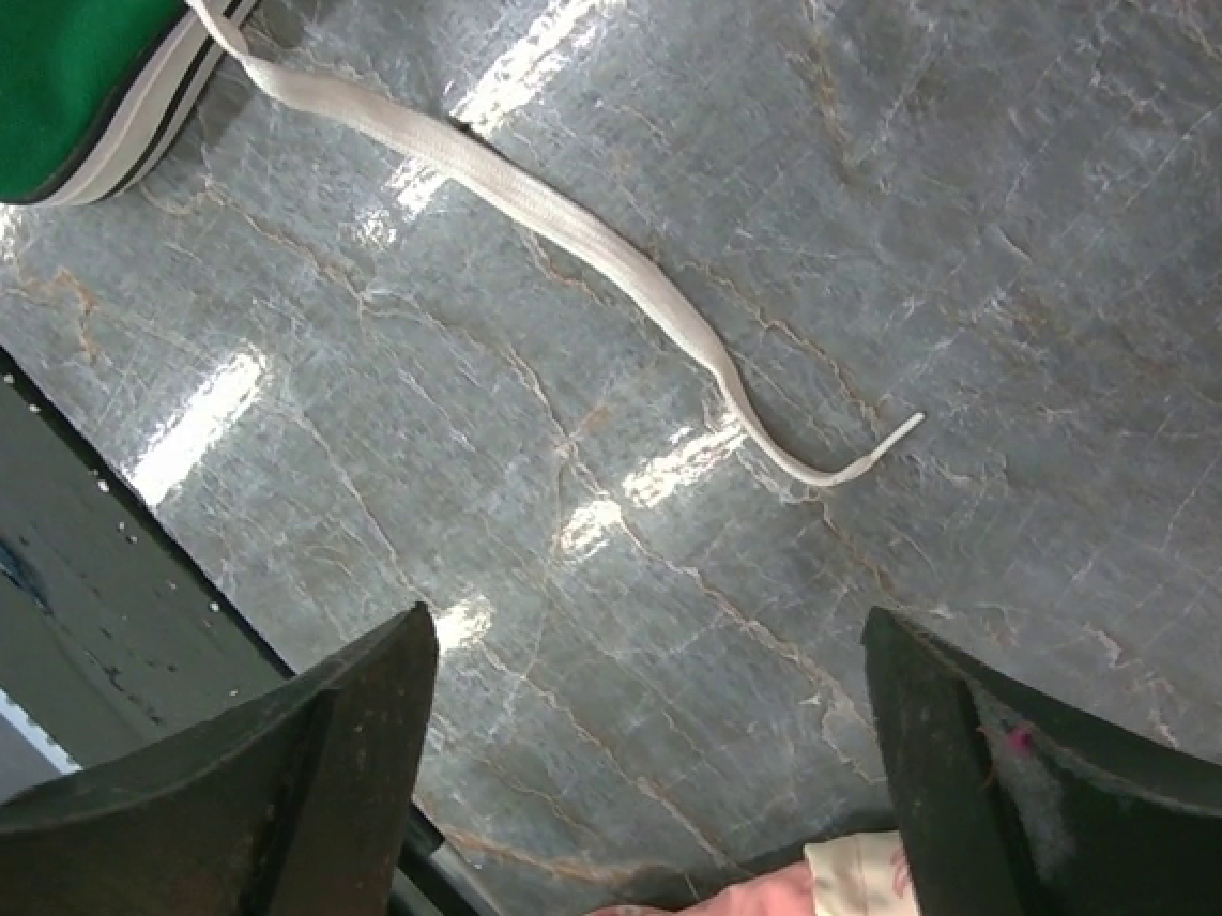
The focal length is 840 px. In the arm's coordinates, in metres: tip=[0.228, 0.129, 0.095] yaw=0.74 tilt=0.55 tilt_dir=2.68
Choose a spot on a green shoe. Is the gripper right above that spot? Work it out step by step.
Green shoe: pixel (90, 84)
Where the gripper would land: (720, 483)
Gap right in the image ≈ -0.143 m
Gap up in the image ≈ 0.099 m
Image right, in the arm's axes = (cos(yaw), sin(yaw)) = (cos(0.74), sin(0.74)) = (0.738, 0.674)
Image up, in the arm's axes = (-sin(yaw), cos(yaw)) = (-0.674, 0.738)
Move = gap right · image right + gap up · image up = -0.143 · (0.738, 0.674) + 0.099 · (-0.674, 0.738) = (-0.172, -0.023) m
Goal = tip + move = (0.228, 0.129) + (-0.172, -0.023) = (0.056, 0.106) m
Distance to move = √((-0.172)² + (-0.023)²) = 0.174 m
Lined up (within 0.02 m)? 0.174 ≥ 0.02, so no
